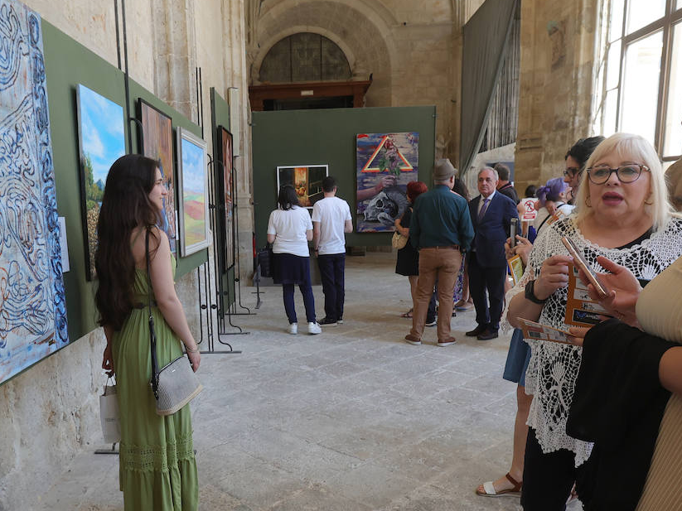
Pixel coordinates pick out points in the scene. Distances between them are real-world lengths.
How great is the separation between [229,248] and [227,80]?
11.2 ft

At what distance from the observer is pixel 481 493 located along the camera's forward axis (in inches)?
117

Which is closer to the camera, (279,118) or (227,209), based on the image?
(227,209)

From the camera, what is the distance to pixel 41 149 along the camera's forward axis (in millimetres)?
2599

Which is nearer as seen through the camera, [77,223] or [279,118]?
[77,223]

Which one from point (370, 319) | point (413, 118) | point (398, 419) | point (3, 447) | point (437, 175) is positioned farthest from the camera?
point (413, 118)

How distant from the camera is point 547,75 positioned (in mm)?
10397

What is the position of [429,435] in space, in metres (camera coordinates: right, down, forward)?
(0.59, 1.21, 3.78)

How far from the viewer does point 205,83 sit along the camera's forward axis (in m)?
7.69

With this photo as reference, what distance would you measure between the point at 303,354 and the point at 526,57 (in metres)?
7.64

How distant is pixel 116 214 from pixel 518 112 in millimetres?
9958

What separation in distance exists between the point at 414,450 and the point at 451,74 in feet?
49.4

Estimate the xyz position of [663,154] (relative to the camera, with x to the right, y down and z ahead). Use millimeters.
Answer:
(4231, -1309, 7833)

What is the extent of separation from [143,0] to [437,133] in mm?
12346

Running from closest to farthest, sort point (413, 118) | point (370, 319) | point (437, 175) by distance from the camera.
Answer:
point (437, 175) → point (370, 319) → point (413, 118)

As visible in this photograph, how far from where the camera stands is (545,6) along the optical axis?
10.4m

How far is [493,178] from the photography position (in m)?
6.46

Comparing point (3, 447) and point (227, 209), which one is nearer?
point (3, 447)

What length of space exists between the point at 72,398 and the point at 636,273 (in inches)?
123

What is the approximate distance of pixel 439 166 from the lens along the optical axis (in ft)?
20.1

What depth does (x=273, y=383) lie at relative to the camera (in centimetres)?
484

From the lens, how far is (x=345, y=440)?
368cm

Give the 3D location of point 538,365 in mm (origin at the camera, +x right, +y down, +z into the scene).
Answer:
(721, 408, 2107)
